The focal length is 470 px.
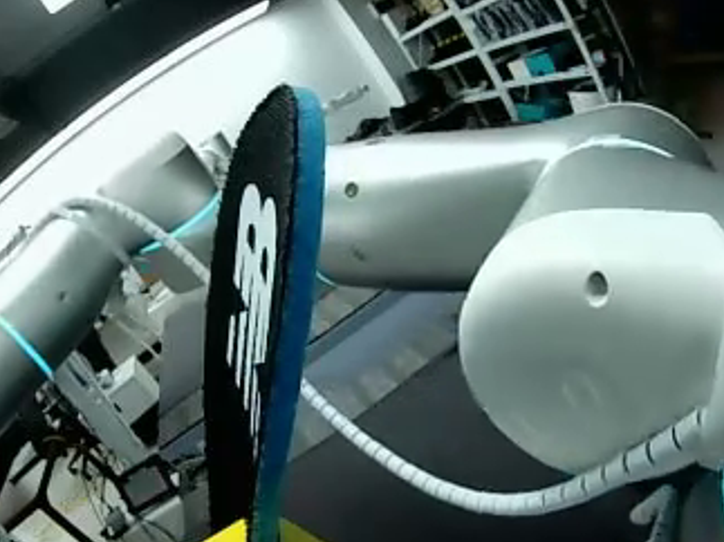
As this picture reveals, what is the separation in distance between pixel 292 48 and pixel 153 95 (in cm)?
149.9

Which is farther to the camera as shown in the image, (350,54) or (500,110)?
(350,54)

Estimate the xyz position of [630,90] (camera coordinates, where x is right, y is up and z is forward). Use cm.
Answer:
(194.2, 132.6, 277.8)

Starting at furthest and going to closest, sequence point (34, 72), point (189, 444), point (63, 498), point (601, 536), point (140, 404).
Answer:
point (34, 72), point (63, 498), point (140, 404), point (189, 444), point (601, 536)

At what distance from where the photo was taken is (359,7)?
4624 mm

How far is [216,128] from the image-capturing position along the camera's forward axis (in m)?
4.384

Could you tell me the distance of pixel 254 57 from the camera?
443.3 centimetres

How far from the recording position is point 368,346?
110.0cm

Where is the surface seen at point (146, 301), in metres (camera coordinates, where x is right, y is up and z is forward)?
(-2.005, -0.248, 4.090)

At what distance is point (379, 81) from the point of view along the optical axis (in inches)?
191.88

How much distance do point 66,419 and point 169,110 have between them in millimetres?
3298

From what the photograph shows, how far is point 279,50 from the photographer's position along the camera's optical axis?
14.780ft

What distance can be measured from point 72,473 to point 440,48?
537.8 centimetres

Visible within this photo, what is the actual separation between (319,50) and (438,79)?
1.255 metres

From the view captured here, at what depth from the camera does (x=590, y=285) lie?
0.119m

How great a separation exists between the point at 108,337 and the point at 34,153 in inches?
80.87

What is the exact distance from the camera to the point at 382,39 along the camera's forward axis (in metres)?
4.736

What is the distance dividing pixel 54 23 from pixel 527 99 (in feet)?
14.034

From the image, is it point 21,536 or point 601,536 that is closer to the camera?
point 601,536

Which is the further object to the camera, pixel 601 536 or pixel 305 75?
pixel 305 75

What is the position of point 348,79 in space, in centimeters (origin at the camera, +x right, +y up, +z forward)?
(-6.6, 205.2, 476.3)

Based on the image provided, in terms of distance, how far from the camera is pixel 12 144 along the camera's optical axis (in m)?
3.705

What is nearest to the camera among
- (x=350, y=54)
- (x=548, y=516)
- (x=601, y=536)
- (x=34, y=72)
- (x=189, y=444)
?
(x=601, y=536)
